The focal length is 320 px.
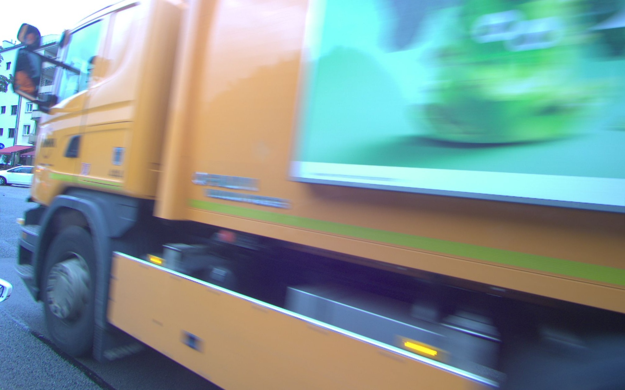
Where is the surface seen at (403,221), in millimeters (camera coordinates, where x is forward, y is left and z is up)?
(1406, -391, -74)

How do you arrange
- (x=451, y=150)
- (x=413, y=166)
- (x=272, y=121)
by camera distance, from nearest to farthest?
(x=451, y=150)
(x=413, y=166)
(x=272, y=121)

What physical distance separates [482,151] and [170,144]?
1881 millimetres

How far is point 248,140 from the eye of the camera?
1.72 meters

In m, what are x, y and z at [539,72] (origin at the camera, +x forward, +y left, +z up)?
(1.12, -0.79, 0.44)

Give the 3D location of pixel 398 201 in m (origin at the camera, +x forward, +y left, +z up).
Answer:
(1.41, -0.37, 0.01)

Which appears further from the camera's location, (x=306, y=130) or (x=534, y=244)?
(x=306, y=130)

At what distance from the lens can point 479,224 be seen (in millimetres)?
1071

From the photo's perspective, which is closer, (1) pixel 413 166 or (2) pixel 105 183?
(1) pixel 413 166

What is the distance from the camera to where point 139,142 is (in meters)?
2.29

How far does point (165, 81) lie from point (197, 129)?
366 mm

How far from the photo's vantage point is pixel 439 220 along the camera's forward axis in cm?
130

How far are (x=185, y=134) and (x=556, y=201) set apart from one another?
2076mm

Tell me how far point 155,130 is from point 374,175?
162 cm

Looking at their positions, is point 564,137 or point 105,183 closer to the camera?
point 564,137

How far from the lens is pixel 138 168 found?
89.7 inches

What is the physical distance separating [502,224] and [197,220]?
2194 mm

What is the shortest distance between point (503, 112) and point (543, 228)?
1.53 ft

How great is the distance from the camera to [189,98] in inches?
85.8

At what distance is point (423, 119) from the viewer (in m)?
1.14

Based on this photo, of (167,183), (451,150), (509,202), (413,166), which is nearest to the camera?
(509,202)

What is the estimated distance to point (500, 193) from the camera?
3.49ft

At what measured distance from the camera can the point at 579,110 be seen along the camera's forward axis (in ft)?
3.56
